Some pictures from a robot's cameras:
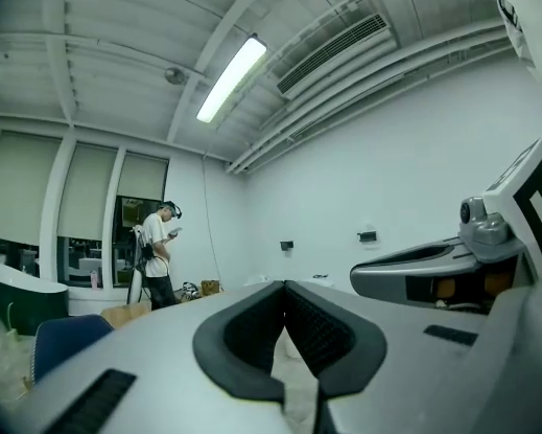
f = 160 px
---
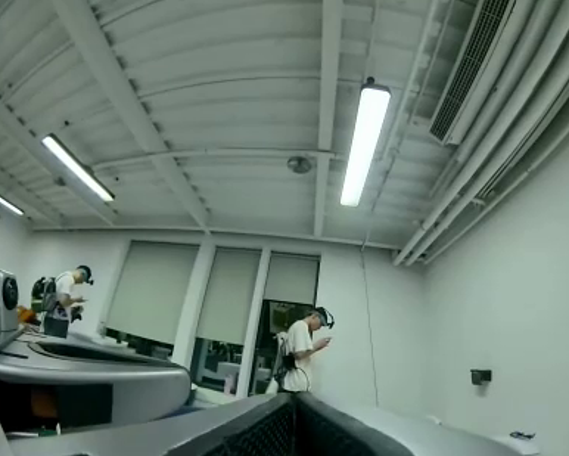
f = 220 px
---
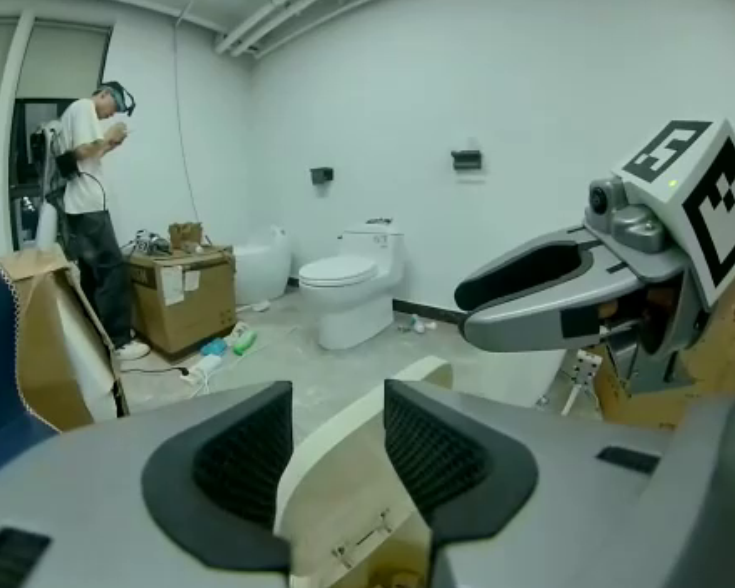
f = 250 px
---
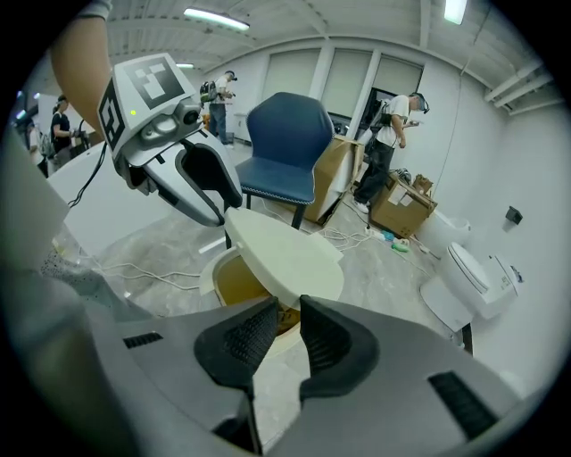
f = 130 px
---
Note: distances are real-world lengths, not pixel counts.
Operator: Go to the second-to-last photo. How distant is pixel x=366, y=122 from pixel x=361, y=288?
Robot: 1.33 metres.
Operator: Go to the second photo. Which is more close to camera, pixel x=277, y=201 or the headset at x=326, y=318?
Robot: The headset at x=326, y=318.
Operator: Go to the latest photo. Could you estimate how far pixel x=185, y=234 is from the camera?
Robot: 0.77 metres.
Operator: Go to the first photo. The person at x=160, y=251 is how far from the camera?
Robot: 1.49 metres.
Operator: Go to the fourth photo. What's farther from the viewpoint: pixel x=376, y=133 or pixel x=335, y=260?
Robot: Pixel x=376, y=133.
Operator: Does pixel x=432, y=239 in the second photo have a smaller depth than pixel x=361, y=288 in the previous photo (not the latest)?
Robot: No.
